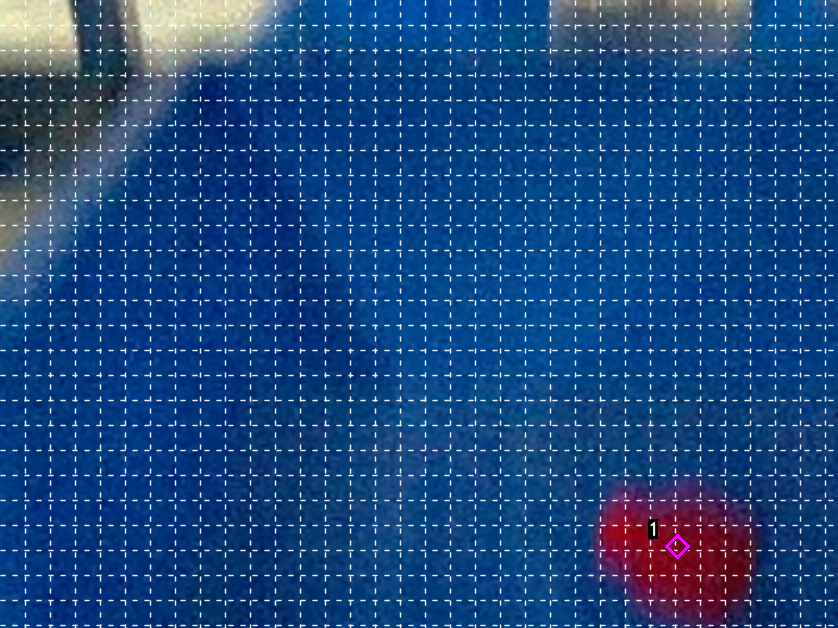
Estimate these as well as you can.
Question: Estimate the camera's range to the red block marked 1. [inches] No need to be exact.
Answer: 19 inches

